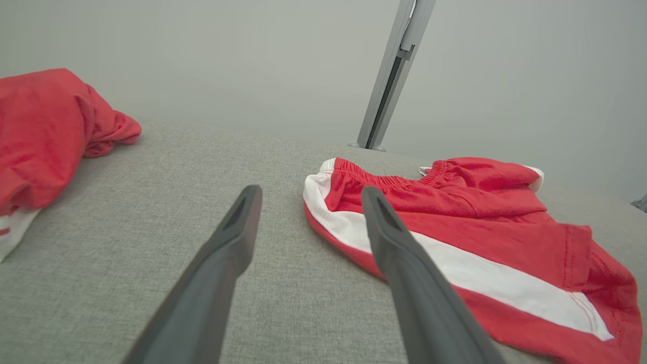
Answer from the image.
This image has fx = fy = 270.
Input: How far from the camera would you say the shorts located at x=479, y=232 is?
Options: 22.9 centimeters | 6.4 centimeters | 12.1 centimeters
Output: 22.9 centimeters
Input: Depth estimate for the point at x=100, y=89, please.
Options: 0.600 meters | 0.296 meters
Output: 0.600 meters
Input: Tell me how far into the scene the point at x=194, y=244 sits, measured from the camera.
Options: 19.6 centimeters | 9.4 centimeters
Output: 19.6 centimeters
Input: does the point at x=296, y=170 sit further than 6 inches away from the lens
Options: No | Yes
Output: Yes
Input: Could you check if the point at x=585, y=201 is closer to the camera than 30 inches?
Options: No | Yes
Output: Yes
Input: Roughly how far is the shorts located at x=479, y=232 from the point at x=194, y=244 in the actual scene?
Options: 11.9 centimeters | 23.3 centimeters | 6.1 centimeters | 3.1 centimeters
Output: 23.3 centimeters
